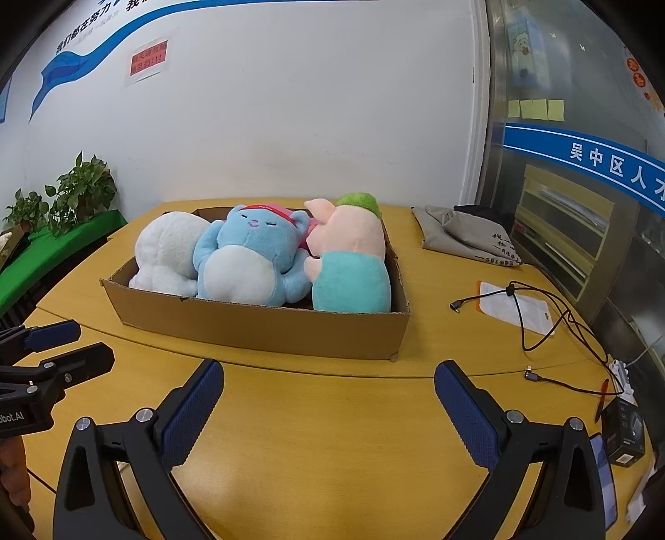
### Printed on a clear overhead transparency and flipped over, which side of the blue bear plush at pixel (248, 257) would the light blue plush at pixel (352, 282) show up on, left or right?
left

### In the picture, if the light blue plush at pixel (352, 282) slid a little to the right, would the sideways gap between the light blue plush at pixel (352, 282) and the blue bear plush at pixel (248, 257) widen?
yes

